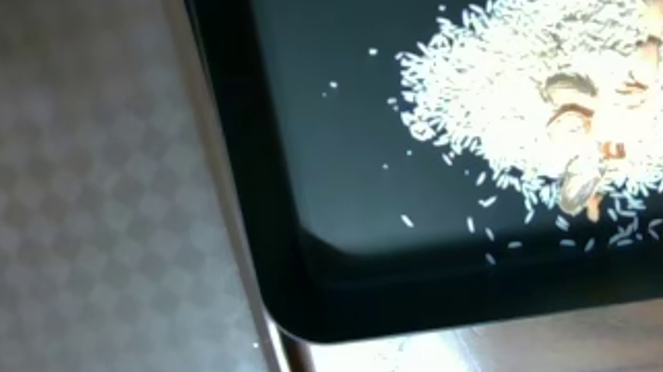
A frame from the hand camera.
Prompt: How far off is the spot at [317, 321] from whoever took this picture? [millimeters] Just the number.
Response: 286

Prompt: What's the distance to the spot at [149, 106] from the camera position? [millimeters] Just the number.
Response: 303

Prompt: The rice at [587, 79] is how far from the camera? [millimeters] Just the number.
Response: 259

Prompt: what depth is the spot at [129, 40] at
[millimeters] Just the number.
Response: 298

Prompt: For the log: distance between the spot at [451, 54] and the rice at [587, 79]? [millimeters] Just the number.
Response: 57

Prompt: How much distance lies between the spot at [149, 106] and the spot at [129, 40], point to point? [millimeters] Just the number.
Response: 28

